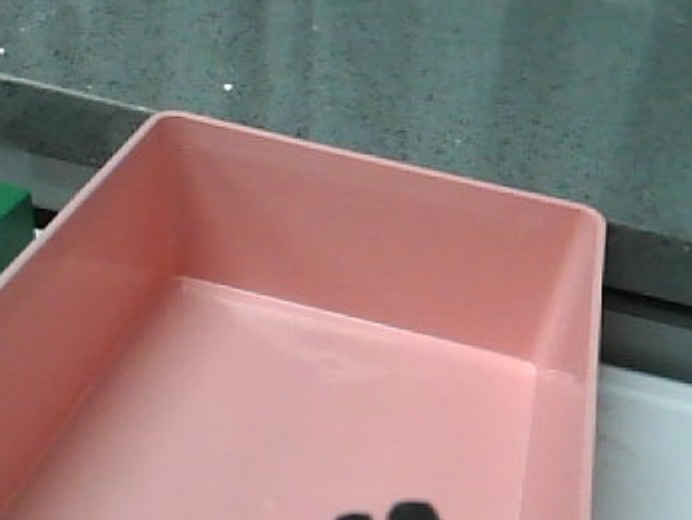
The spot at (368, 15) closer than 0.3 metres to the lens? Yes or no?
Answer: no
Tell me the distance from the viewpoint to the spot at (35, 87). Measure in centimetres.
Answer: 54.1 centimetres
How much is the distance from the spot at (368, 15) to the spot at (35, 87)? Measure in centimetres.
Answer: 25.5 centimetres
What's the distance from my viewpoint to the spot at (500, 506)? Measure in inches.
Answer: 17.8 inches
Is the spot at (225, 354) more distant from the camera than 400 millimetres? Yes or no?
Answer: yes
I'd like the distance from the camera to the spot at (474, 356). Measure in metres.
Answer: 0.541 metres
